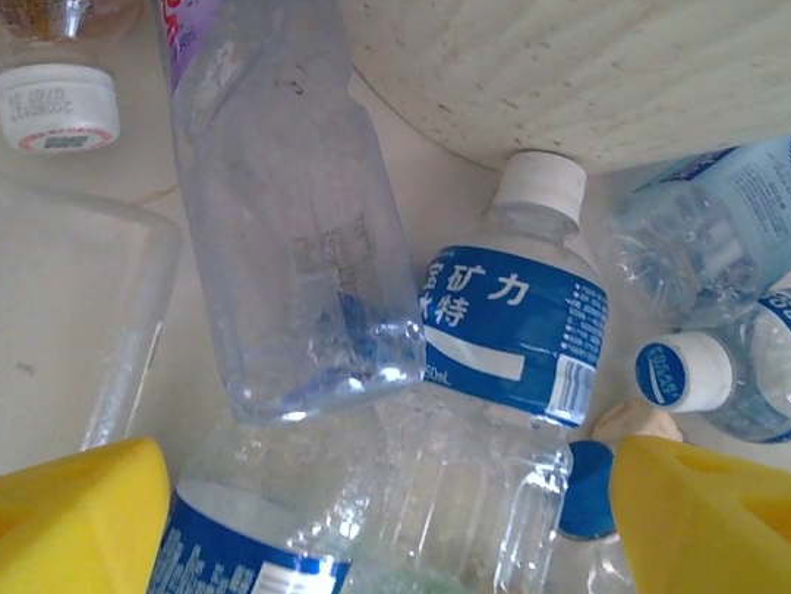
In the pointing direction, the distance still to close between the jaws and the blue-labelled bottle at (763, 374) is 4 inches.
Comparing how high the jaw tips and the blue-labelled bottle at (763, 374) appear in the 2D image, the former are lower.
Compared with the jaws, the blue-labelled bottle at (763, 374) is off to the right.
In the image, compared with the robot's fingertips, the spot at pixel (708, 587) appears lower.
